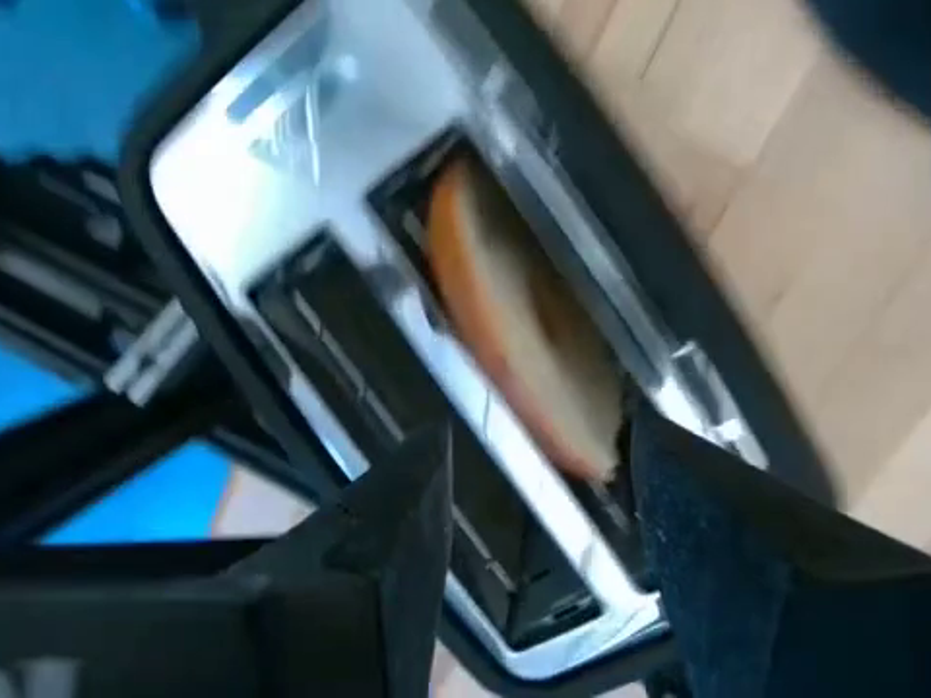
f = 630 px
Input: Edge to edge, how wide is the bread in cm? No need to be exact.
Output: 3
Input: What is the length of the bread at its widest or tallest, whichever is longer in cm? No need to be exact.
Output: 9
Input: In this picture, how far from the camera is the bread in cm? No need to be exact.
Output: 17
